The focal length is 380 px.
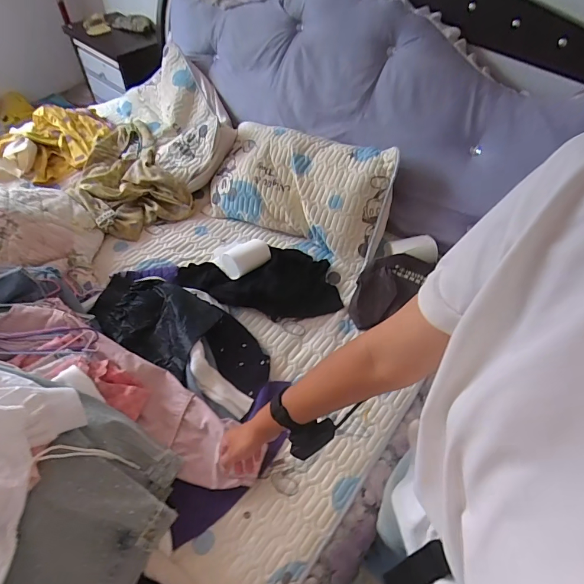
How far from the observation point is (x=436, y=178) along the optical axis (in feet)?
3.79

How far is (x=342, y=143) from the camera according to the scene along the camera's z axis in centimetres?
125.1

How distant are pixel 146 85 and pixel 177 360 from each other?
4.266 ft

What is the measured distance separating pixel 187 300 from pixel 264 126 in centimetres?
68.2

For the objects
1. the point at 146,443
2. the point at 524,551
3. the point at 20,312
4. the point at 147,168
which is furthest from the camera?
the point at 147,168

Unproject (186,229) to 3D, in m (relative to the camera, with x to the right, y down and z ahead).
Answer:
(-0.366, -0.216, 1.306)

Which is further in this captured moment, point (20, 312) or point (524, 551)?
point (20, 312)

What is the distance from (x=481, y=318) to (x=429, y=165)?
100.9cm

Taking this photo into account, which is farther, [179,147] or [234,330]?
[179,147]

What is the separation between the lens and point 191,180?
51.35 inches

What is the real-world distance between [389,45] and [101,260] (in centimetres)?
109.1

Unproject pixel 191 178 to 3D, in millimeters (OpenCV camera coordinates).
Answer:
(-346, -391, 1303)

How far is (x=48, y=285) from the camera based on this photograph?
3.159 feet

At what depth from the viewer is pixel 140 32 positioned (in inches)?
81.03

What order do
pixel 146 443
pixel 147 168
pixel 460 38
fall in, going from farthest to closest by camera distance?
pixel 147 168 → pixel 460 38 → pixel 146 443

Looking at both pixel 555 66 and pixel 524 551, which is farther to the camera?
pixel 555 66

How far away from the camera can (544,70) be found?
3.300 feet

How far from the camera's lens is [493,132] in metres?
1.06

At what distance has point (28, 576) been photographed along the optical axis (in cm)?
62.5

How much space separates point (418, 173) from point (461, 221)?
0.644 ft

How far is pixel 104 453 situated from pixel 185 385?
0.24 metres

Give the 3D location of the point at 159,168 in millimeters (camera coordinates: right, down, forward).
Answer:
(-456, -425, 1296)

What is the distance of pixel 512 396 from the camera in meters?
0.22
